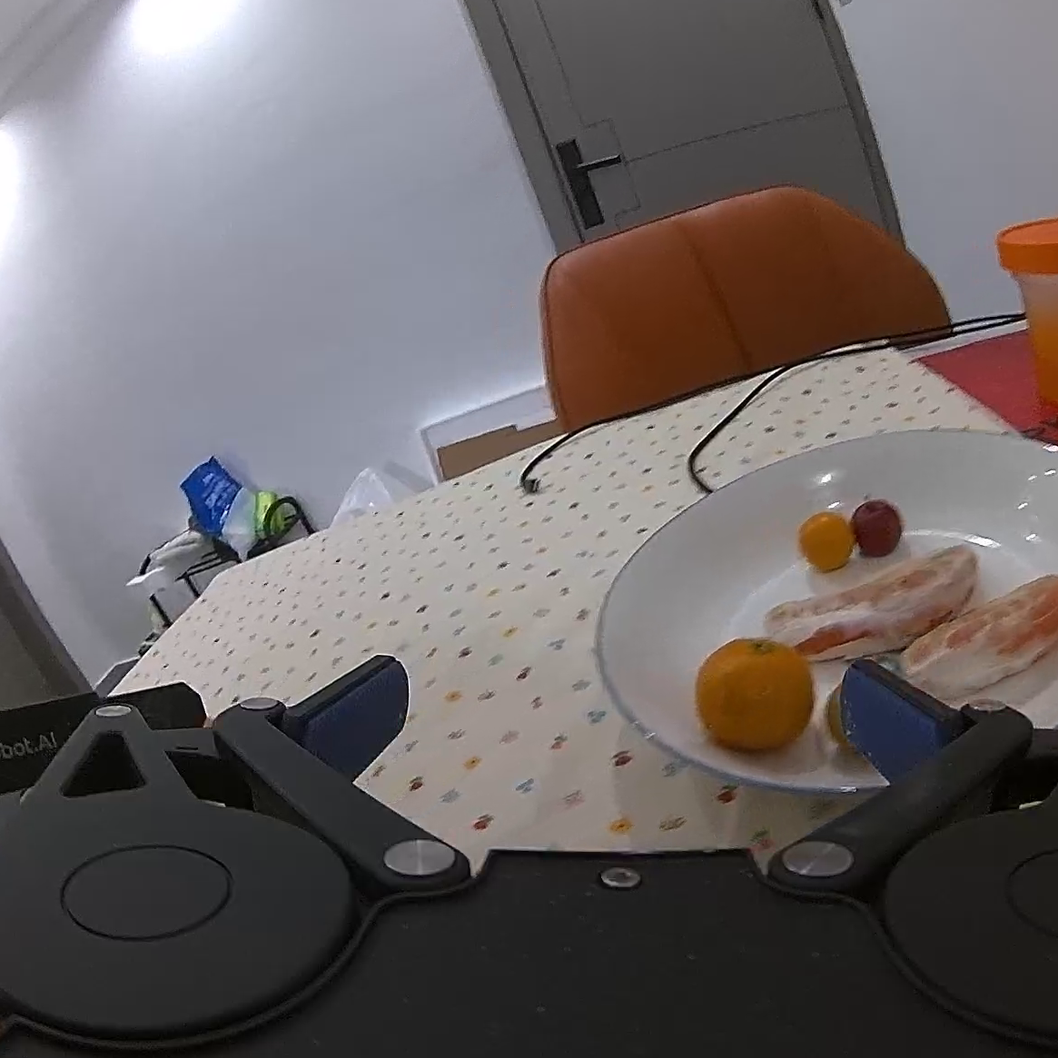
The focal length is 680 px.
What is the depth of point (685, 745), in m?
0.186
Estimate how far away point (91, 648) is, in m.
2.130
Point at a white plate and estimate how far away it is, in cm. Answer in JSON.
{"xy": [1056, 483], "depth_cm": 23.3}
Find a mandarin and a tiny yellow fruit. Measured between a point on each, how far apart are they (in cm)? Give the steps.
Mandarin: pixel (754, 694), depth ≈ 19.5 cm
Tiny yellow fruit: pixel (826, 539), depth ≈ 27.6 cm
Difference across the image ≈ 6.2 cm
Depth difference = 27.6 − 19.5 = 8.1 cm
Total distance = √(difference across the image² + depth difference²) = √(6.2² + 8.1²) = 10.2 cm
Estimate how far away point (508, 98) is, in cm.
145.1
